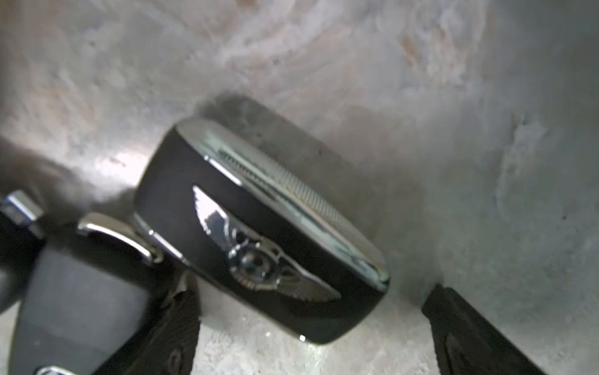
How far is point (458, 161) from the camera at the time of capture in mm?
81

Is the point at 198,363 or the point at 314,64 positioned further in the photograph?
the point at 198,363

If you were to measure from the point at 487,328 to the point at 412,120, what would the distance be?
5.6 centimetres

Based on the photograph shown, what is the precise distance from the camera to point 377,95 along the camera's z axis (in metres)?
0.07

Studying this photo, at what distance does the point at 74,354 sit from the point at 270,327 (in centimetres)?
5.5

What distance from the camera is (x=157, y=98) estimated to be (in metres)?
0.07

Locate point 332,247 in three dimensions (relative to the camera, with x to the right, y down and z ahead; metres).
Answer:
(0.008, 0.014, 0.066)

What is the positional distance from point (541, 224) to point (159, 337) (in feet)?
0.40

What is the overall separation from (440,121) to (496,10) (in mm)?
29

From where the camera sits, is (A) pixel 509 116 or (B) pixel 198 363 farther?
(B) pixel 198 363

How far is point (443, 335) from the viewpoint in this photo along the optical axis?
0.09 metres

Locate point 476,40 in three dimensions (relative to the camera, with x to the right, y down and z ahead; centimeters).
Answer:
(4.7, -3.6, 7.2)

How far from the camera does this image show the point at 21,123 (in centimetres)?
7.5

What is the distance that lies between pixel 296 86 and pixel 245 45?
0.02 m

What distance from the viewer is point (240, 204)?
0.06 m

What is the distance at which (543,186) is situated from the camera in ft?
0.28

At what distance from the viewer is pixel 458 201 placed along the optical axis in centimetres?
8.5

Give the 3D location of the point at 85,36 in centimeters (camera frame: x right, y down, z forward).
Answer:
(-5.3, -3.5, 7.0)

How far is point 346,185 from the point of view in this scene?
0.08m

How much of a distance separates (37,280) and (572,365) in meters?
0.18

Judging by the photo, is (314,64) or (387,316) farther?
(387,316)
